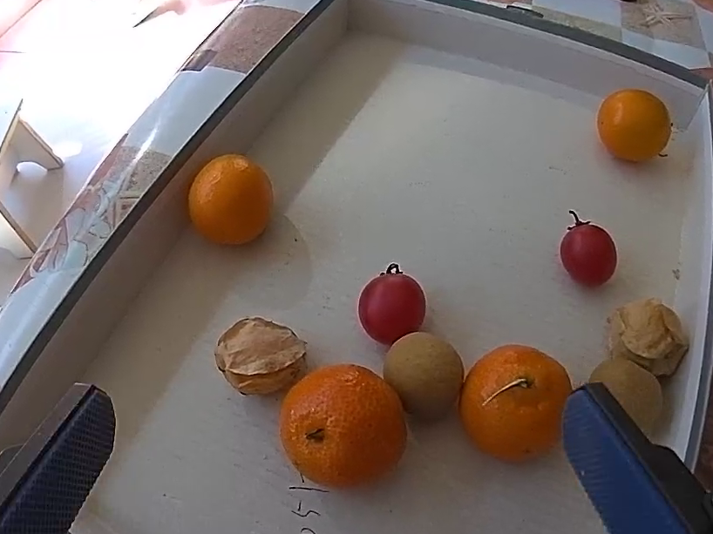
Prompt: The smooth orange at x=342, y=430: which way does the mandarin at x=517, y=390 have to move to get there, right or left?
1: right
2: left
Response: 2

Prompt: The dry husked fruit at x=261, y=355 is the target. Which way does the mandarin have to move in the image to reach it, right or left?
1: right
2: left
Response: 2

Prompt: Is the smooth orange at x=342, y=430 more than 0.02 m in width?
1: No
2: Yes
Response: 2

